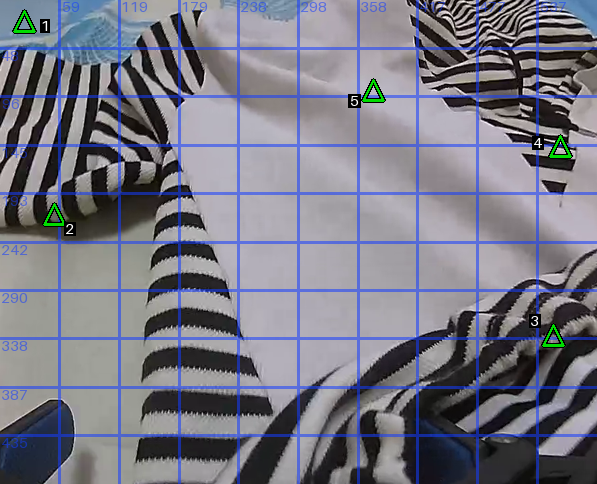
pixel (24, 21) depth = 424 millimetres
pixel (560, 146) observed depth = 299 millimetres
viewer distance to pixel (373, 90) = 292 millimetres
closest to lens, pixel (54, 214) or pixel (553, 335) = pixel (553, 335)
